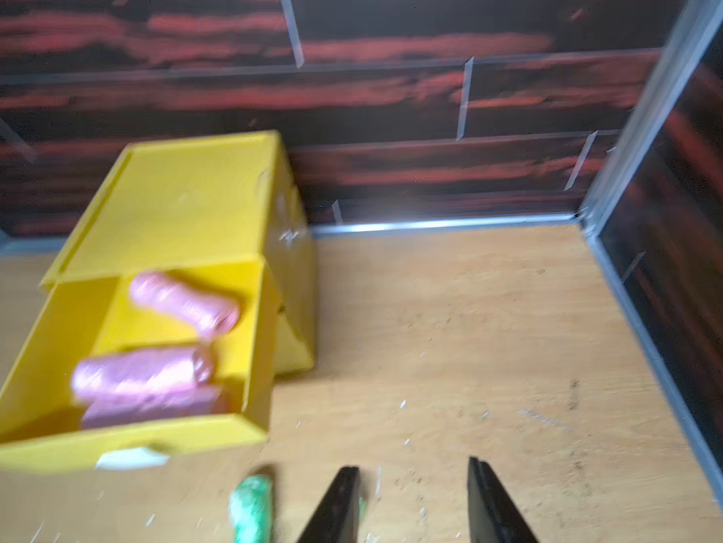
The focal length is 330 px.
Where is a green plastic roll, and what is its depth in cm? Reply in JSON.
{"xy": [249, 500], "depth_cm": 35.7}
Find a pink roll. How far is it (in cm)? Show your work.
Pixel: (210, 311)
Edge pixels: (130, 284), (235, 324)
Apparent span = sqrt((235 - 130)^2 + (324 - 284)^2) = 112 px
Physical span: about 10.4 cm
Depth = focal length * physical span / apparent span = 330 * 10.4 / 112 = 30.6 cm
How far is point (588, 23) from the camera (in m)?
0.431
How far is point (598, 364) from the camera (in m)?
0.478
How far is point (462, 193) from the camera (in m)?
0.631
